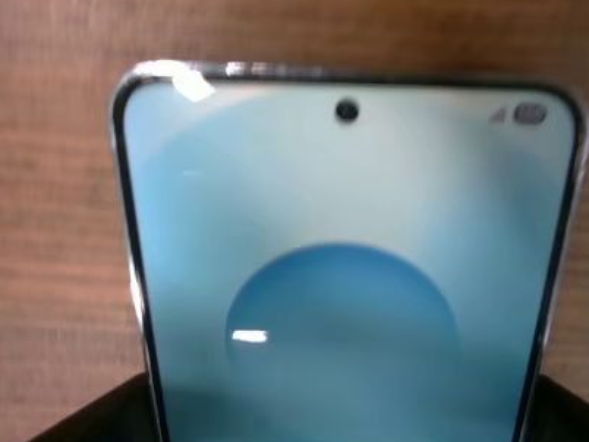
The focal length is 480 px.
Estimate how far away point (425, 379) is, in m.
0.085
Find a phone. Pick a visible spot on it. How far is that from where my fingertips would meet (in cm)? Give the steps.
Where the fingertips would meet: pixel (343, 398), depth ≈ 9.5 cm
Phone: pixel (349, 201), depth ≈ 7.3 cm
Ahead = object depth - fingertip depth = 7.3 - 9.5 = -2.2 cm
Right of the fingertips ≈ 0.1 cm
Down from the fingertips ≈ -3.8 cm
Distance = sqrt(ahead^2 + right^2 + down^2) = sqrt((-2.2)^2 + 0.1^2 + (-3.8)^2) = 4.4 cm
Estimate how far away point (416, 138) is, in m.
0.070
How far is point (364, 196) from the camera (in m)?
0.073
